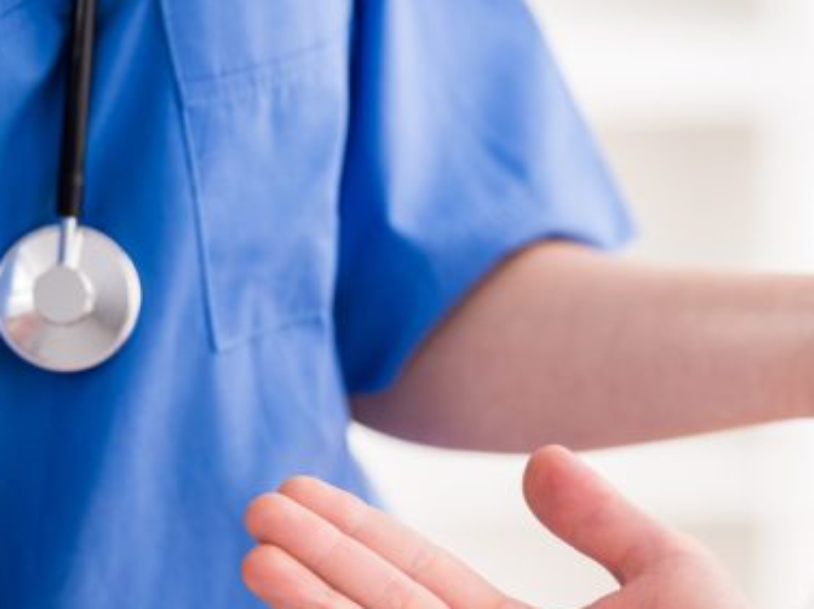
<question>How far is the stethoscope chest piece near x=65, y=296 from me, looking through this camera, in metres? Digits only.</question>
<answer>0.784</answer>
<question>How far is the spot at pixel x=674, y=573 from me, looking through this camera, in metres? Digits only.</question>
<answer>0.825</answer>
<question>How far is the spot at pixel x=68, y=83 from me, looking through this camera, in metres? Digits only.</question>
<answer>0.799</answer>
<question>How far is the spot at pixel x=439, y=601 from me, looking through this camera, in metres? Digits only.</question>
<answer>0.822</answer>
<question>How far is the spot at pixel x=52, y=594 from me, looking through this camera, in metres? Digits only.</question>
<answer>0.806</answer>
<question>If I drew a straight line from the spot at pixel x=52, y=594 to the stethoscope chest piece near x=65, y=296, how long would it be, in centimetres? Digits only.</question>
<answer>9.3</answer>
